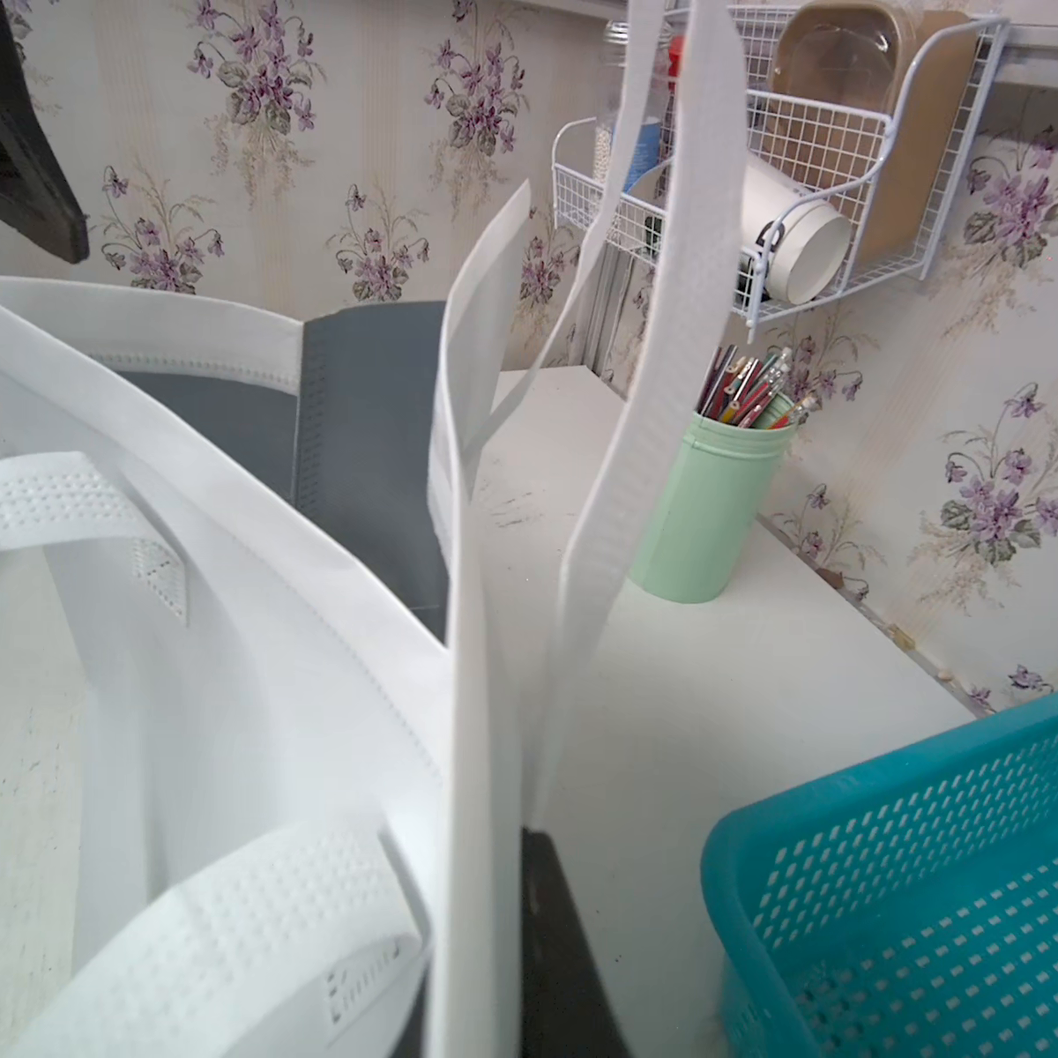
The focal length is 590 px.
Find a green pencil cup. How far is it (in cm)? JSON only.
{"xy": [725, 465], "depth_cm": 43.0}
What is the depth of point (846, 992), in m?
0.30
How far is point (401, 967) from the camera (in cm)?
6.8
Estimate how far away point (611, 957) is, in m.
0.30
